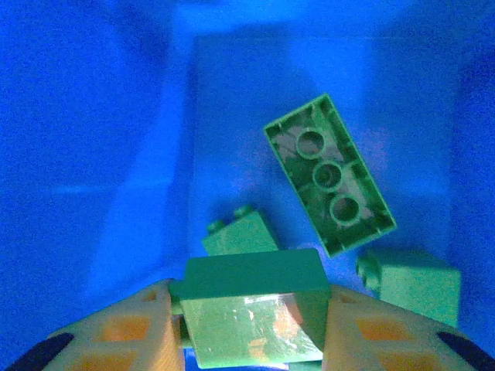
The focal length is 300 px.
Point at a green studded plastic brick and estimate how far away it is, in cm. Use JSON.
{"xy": [315, 150], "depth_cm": 14.4}
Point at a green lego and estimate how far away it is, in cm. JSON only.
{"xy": [255, 308], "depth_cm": 7.7}
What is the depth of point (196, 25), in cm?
14.3
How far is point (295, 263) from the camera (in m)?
0.084
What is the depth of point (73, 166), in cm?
8.6
